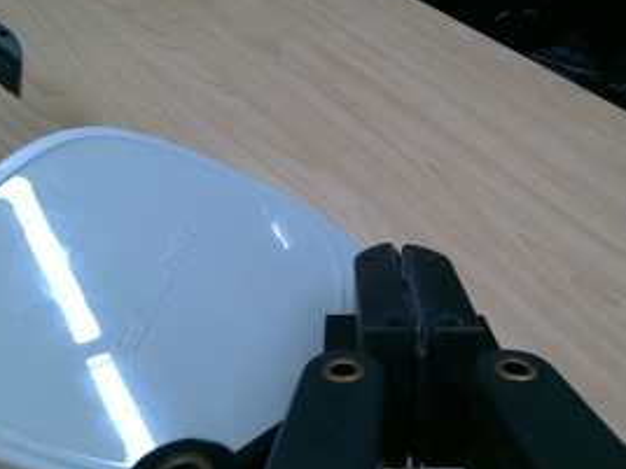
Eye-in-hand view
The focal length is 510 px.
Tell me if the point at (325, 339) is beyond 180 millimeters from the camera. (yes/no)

No

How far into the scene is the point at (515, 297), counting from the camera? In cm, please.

26.0 centimeters

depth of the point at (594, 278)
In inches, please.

10.6 inches

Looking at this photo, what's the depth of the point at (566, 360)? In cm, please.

23.4 centimeters

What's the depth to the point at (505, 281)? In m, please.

0.267 meters

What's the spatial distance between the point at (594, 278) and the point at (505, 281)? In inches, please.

2.0 inches

